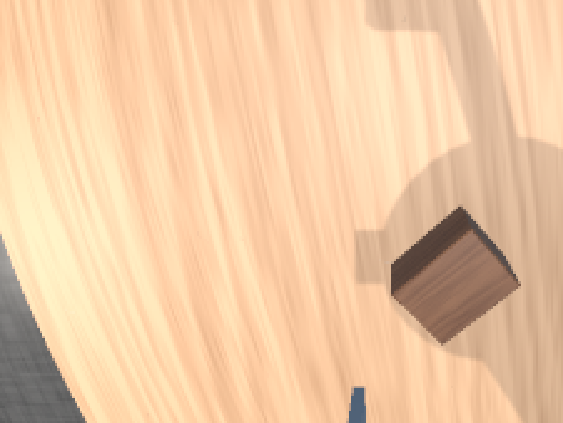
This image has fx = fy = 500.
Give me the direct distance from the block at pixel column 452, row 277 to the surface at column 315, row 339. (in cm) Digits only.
9
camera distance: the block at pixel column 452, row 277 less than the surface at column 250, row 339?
Yep.
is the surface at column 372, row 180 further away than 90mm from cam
Yep.
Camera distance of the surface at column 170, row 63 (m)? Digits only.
0.23
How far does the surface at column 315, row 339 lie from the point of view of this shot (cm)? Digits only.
25
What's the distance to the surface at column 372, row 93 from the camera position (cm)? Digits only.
21
